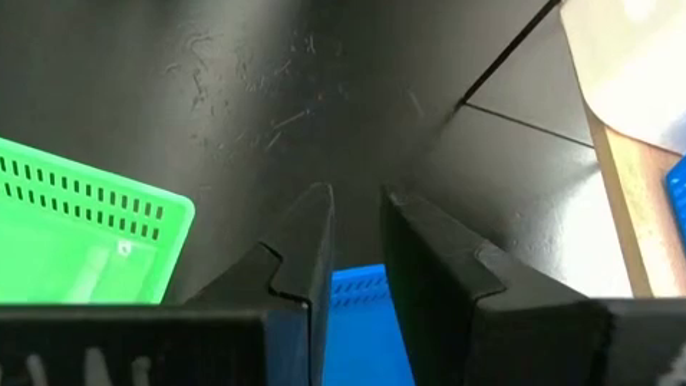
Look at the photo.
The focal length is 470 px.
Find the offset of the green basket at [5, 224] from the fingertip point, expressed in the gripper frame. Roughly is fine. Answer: 8in left, then 4in down, then 6in forward
